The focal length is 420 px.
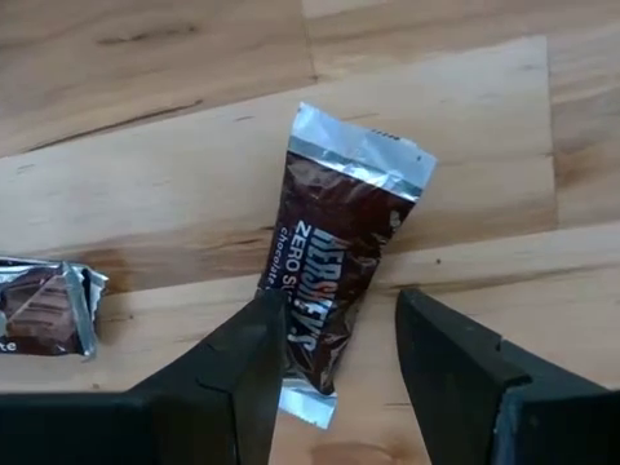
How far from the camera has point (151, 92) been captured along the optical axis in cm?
8.1

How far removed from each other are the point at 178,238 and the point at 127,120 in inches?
1.01

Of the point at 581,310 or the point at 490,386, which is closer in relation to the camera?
the point at 490,386

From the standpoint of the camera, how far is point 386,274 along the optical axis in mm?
88

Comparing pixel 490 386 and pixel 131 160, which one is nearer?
pixel 490 386

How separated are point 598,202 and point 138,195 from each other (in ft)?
0.297

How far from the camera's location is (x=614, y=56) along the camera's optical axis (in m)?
0.073

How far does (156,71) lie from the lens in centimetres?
8.0

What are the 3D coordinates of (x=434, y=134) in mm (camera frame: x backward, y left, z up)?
(-78, -23, 18)

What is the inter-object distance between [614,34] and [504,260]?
0.043 m

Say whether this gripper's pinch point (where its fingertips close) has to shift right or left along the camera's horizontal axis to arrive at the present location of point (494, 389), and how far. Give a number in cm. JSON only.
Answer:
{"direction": "right", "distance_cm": 1.8}

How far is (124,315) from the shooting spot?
0.095 meters

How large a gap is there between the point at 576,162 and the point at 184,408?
7.8 centimetres

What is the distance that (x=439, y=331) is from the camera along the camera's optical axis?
3.08 inches

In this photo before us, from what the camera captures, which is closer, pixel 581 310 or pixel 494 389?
pixel 494 389

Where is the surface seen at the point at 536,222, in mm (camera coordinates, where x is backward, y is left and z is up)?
(-81, -44, 2)

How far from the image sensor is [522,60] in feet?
0.243

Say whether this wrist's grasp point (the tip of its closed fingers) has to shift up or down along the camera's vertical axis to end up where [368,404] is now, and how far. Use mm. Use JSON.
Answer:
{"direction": "down", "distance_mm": 20}

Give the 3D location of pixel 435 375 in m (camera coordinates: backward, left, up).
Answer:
(-0.080, -0.024, -0.027)

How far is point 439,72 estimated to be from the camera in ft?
0.247

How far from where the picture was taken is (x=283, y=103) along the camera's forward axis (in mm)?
79

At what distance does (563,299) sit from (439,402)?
0.033 metres

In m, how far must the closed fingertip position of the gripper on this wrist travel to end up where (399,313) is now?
0.020

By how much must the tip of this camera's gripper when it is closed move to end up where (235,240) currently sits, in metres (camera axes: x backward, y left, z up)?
(0.023, 0.024, 0.017)
